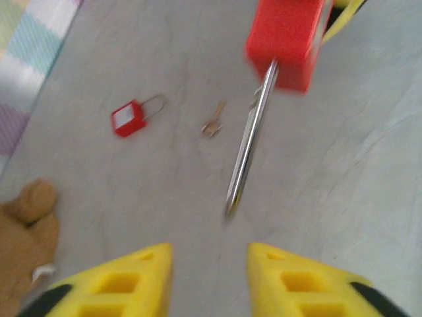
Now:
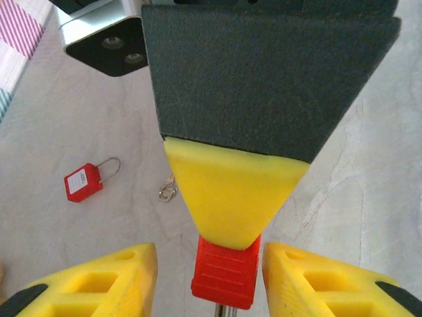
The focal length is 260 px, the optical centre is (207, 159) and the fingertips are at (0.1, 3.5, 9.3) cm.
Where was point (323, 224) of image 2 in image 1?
[376, 163]
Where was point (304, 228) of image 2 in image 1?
[354, 166]
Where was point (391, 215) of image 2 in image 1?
out of view
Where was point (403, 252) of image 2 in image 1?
out of view
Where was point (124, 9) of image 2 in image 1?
out of view
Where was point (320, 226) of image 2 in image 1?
[373, 165]
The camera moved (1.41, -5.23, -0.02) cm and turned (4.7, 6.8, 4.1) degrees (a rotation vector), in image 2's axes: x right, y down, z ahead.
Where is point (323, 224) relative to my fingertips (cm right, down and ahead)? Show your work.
Same point in image 1: (376, 163)
Lens distortion: small
Without the rotation = (376, 163) rotated by (-4.7, -6.8, -4.1) degrees = (336, 173)
Disparity in y = 173 - 224 = -51 px
Pixels from centre = 173 - 159 = 14 px
Depth = (focal length · move down - pixels from centre · move ahead) / disparity = (260 · (-5.23) - 14 · (-0.02)) / (-51) = (-1359.8 - (-0.28)) / (-51) = -1359.52 / (-51) = 26.7 cm
Right of the camera ≈ 12.0 cm
Down from the camera ≈ 6.8 cm
Offset = (right, down, depth) - fingertips = (12.0, 6.8, 26.7) - (0.1, 3.5, 9.3) = (11.9, 3.3, 17.4) cm
Between the fingers? no
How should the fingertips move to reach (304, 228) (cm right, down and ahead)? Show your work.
Same point in image 1: (354, 166)
Lens distortion: small
Without the rotation = (354, 166) rotated by (-4.7, -6.8, -4.1) degrees = (317, 178)
Disparity in y = 178 - 228 = -50 px
Pixels from centre = 178 - 159 = 19 px
Depth = (focal length · move down - pixels from centre · move ahead) / disparity = (260 · (-5.23) - 19 · (-0.02)) / (-50) = (-1359.8 - (-0.38)) / (-50) = -1359.42 / (-50) = 27.2 cm
Right of the camera ≈ 10.3 cm
Down from the camera ≈ 7.2 cm
Offset = (right, down, depth) - fingertips = (10.3, 7.2, 27.2) - (0.1, 3.5, 9.3) = (10.2, 3.7, 17.9) cm
Between the fingers? no
